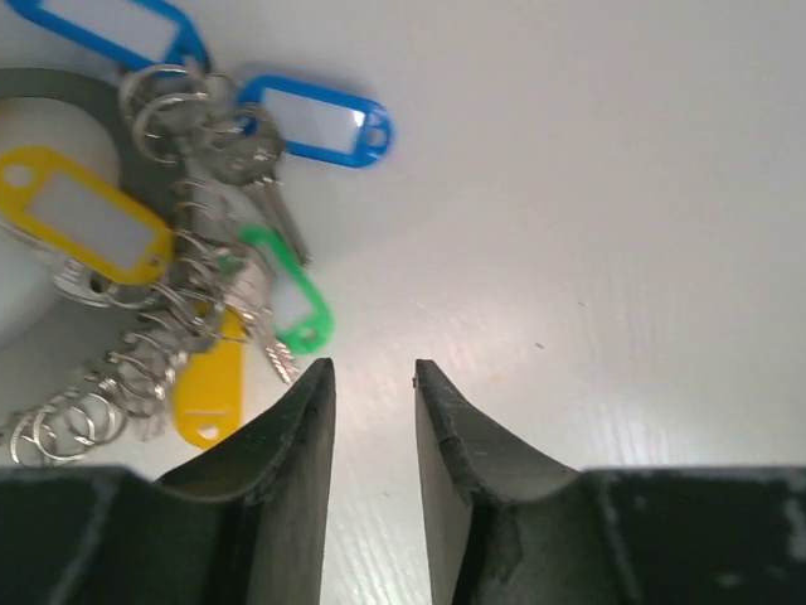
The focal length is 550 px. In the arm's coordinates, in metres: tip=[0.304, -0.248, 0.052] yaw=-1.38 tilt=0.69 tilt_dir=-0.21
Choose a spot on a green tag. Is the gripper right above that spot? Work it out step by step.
Green tag: pixel (304, 334)
Spot straight below the gripper: (336, 326)
Offset right in the image ≈ -0.012 m
Offset up in the image ≈ -0.002 m
Image right, in the arm's axes = (cos(yaw), sin(yaw)) = (cos(-1.38), sin(-1.38)) = (0.190, -0.982)
Image up, in the arm's axes = (-sin(yaw), cos(yaw)) = (0.982, 0.190)
Move = offset right × image right + offset up × image up = -0.012 × (0.190, -0.982) + (-0.002) × (0.982, 0.190) = (-0.004, 0.011) m
Goal = tip + move = (0.304, -0.248) + (-0.004, 0.011) = (0.300, -0.237) m
Length of the move = √((-0.004)² + 0.011²) = 0.012 m
Lined up (within 0.02 m)? 0.012 < 0.02, so yes
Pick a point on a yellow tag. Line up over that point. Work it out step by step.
Yellow tag: pixel (63, 204)
Spot straight below the gripper: (336, 326)
Offset right in the image ≈ -0.077 m
Offset up in the image ≈ 0.044 m
Image right, in the arm's axes = (cos(yaw), sin(yaw)) = (cos(-1.38), sin(-1.38)) = (0.190, -0.982)
Image up, in the arm's axes = (-sin(yaw), cos(yaw)) = (0.982, 0.190)
Move = offset right × image right + offset up × image up = -0.077 × (0.190, -0.982) + 0.044 × (0.982, 0.190) = (0.029, 0.084) m
Goal = tip + move = (0.304, -0.248) + (0.029, 0.084) = (0.333, -0.164) m
Length of the move = √(0.029² + 0.084²) = 0.089 m
Already lined up (within 0.02 m)? 0.089 ≥ 0.02, so no
